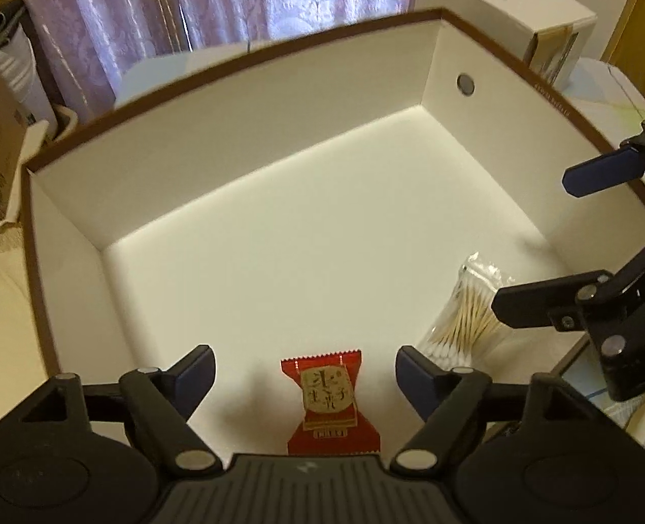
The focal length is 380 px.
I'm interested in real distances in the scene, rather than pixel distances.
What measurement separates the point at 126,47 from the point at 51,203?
3.915ft

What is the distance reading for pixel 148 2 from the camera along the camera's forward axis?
0.903 m

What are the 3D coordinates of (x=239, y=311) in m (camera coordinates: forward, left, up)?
(0.261, 0.059, -0.035)

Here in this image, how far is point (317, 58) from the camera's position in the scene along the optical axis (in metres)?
0.241

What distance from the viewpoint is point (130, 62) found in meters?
1.087

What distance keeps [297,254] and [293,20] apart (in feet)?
4.041

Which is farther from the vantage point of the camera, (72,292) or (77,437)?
(72,292)

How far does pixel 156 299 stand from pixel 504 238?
28.2 cm

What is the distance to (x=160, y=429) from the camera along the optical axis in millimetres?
68

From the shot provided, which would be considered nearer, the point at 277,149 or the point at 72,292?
the point at 72,292

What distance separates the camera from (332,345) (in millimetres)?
252

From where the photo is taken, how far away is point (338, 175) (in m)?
0.314

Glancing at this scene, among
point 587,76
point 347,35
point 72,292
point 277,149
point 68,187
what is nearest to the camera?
point 72,292

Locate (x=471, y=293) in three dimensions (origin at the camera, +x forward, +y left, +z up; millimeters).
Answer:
(255, -106, -22)

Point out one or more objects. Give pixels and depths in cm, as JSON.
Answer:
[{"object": "swab bag", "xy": [459, 313], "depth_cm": 24.6}, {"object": "large white box", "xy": [233, 90], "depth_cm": 22.6}, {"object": "red snack packet", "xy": [330, 407], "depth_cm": 21.1}]

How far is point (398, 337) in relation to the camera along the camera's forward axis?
0.254 metres

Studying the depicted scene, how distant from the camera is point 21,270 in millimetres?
567

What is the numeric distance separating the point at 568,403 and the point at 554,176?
0.777 feet
